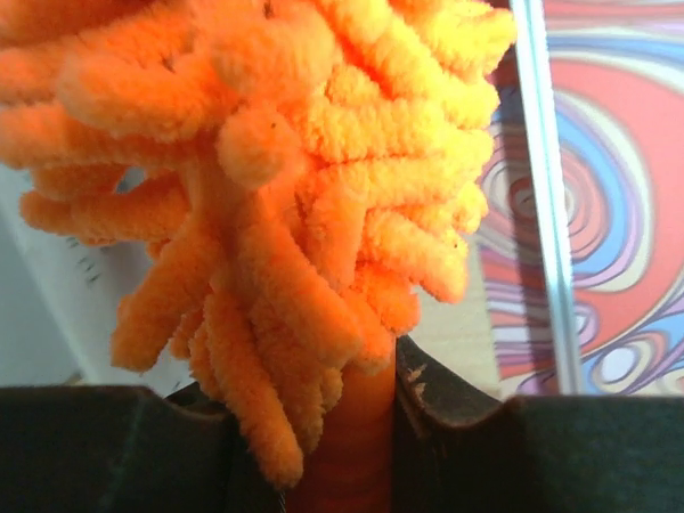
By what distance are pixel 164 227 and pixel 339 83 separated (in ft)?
0.122

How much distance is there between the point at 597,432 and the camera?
0.032 meters

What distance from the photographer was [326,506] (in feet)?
0.306

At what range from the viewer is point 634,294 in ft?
1.976

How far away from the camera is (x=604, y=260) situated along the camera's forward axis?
1.972 ft

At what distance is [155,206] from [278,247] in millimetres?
23

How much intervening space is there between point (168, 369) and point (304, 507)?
26.1 cm

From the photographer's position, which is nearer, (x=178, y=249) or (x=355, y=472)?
(x=178, y=249)

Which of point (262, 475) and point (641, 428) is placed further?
point (262, 475)

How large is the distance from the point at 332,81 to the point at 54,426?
2.30 inches

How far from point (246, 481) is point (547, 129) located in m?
0.586

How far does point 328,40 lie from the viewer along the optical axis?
66mm

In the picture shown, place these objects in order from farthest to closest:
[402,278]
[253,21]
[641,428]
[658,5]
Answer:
[658,5] → [402,278] → [253,21] → [641,428]

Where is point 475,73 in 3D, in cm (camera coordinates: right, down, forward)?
(2.4, -3.3, 8.2)

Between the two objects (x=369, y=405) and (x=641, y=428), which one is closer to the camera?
(x=641, y=428)

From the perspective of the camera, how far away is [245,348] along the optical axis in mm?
74

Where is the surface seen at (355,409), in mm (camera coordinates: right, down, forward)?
(3, 30, 87)

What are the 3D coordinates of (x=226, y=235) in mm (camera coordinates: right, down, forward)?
(-18, -3, 72)

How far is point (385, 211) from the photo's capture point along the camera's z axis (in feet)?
0.253

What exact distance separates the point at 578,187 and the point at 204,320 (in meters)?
0.608

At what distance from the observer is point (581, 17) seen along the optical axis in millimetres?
516

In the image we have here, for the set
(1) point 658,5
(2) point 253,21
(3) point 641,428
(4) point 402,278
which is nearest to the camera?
(3) point 641,428

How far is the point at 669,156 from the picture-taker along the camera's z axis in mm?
544
